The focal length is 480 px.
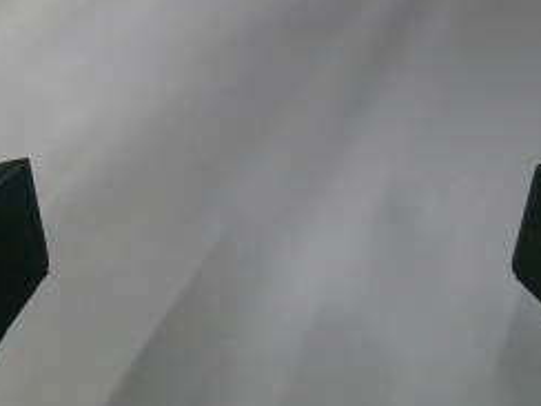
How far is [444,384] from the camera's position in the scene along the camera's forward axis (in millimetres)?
122

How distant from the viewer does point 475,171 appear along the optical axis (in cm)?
15.6

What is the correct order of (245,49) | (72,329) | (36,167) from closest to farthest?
(72,329)
(36,167)
(245,49)

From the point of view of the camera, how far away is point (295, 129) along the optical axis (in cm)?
16.8

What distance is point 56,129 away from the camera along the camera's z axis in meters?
0.17

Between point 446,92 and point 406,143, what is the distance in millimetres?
29

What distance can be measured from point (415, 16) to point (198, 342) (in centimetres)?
15.3

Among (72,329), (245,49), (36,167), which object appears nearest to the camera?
(72,329)

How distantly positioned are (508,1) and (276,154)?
0.400 feet

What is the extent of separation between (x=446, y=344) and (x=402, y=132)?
0.07 meters

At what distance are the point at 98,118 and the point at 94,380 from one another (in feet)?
0.31

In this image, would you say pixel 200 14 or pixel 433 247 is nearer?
pixel 433 247

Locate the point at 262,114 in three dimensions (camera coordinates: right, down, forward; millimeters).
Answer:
(-3, -32, 172)

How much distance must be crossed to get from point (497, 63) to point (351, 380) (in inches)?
5.08

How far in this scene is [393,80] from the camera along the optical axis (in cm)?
17.8

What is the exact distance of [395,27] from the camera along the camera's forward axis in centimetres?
19.3

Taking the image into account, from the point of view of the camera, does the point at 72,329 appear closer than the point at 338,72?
Yes

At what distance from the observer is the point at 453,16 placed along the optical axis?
0.640 ft

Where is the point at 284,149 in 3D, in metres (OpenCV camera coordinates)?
(0.005, -0.018, 0.163)

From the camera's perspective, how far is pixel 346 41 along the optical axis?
0.624 feet

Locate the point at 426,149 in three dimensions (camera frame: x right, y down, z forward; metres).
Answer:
(0.051, -0.018, 0.161)

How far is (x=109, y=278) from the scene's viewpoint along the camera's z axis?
14.1cm

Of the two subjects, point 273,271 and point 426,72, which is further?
point 426,72
